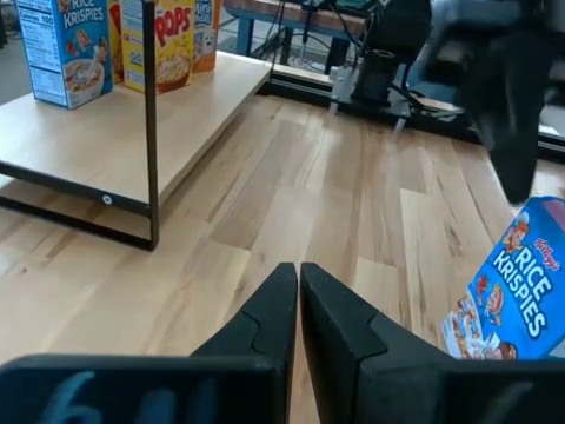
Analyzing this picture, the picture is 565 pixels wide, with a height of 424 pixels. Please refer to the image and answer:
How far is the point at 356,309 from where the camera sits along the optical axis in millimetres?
76

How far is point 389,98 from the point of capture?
625mm

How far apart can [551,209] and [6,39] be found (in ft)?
12.62

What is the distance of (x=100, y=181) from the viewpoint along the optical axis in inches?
11.04

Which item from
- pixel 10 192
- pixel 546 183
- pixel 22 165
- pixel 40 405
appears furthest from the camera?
pixel 546 183

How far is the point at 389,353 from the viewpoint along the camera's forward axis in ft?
0.20

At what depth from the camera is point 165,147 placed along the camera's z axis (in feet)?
1.12

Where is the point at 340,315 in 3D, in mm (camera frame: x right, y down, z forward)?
(11, 20, 74)

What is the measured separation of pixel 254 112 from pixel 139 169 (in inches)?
11.14

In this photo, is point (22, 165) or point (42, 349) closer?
point (42, 349)

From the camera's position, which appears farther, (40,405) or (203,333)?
(203,333)

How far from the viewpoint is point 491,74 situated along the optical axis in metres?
0.21

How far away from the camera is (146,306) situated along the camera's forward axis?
251 millimetres

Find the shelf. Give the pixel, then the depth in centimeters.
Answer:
[125, 118], 37.4 centimeters

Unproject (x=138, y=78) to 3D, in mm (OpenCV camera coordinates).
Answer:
(-160, -148, 417)

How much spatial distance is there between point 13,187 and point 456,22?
1.171 ft

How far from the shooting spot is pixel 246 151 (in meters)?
0.45

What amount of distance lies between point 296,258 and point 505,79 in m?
0.19
